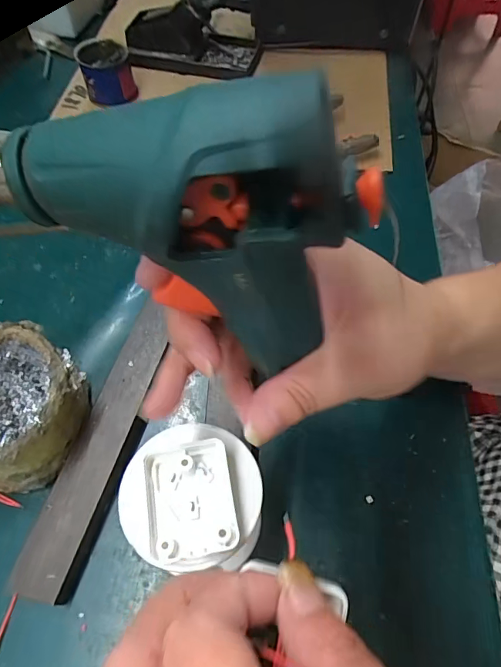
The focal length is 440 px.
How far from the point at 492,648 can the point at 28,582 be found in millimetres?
242

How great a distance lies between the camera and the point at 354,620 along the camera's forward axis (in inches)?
8.99

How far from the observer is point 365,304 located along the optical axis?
17.2 cm

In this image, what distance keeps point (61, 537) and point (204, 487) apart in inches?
3.99

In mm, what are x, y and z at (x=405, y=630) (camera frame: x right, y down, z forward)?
(81, 155, 227)

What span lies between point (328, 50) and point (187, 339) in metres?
0.509

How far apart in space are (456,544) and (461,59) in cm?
260.1

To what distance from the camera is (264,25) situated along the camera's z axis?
1.632 feet

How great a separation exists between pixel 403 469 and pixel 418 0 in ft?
2.189

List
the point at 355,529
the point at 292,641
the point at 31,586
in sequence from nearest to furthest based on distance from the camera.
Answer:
the point at 292,641, the point at 31,586, the point at 355,529

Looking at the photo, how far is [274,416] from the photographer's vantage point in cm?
17.0

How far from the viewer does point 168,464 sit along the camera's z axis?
206 millimetres

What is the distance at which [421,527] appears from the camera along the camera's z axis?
0.839 ft

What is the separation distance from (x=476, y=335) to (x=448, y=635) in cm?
15.7

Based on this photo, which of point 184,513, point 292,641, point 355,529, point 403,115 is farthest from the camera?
point 403,115

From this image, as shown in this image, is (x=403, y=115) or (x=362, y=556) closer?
(x=362, y=556)

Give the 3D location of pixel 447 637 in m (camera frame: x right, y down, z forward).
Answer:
(0.102, 0.158, 0.226)

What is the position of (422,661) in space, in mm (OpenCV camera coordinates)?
(87, 165, 219)

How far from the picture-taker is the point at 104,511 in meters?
0.260

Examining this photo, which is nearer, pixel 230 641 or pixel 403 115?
pixel 230 641

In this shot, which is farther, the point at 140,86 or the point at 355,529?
the point at 140,86

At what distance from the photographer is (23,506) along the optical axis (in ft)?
0.859

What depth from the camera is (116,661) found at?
0.383ft
